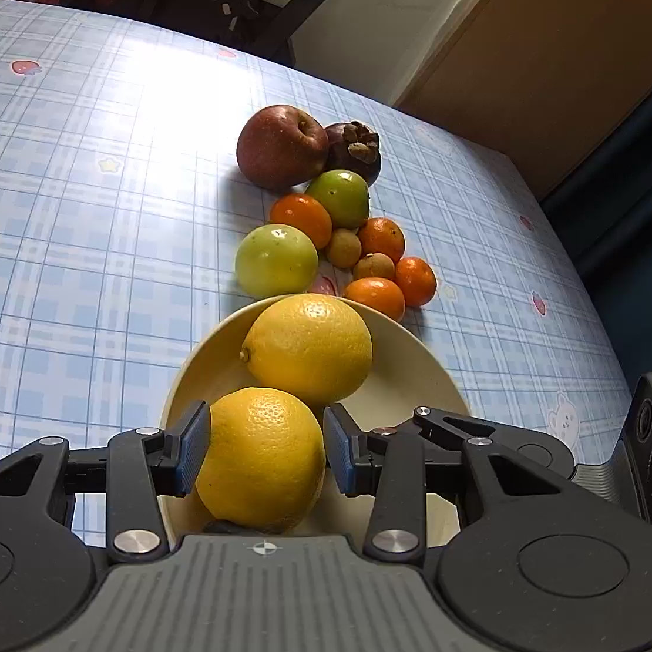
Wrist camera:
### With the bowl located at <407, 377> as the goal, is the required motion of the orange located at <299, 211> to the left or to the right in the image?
right

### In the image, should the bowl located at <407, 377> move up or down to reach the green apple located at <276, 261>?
up

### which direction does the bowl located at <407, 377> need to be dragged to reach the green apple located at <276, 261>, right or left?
left

